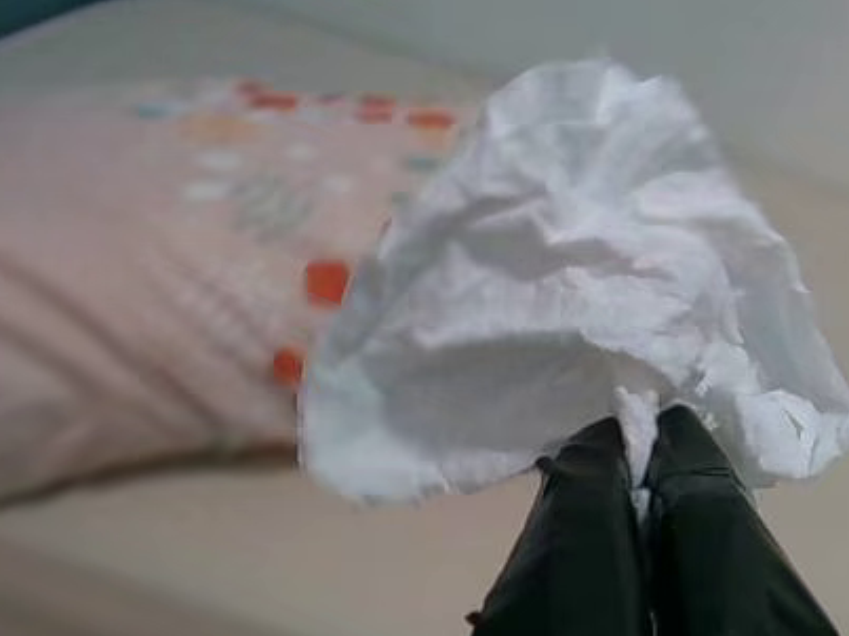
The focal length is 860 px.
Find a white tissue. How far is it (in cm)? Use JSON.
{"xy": [582, 274], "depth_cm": 11.5}
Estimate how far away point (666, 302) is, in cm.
11.2
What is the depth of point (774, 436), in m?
0.114
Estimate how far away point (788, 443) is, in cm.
11.6
